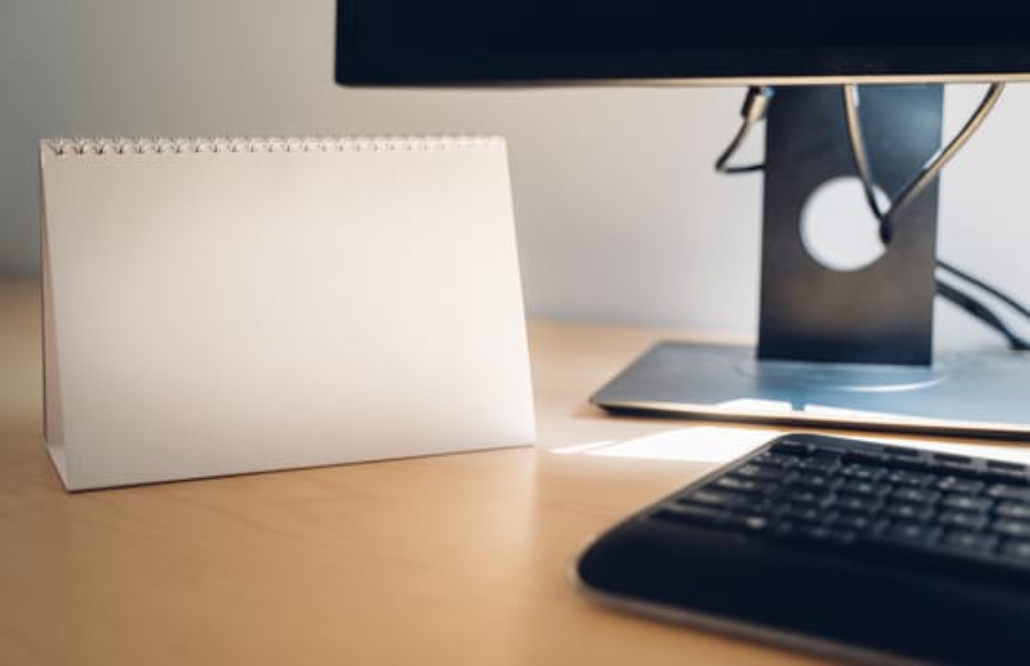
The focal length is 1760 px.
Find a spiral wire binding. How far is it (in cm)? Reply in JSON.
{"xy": [265, 143], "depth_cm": 79.6}
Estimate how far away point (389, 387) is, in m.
0.801
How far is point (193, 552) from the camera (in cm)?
68.3
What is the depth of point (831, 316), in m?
0.954
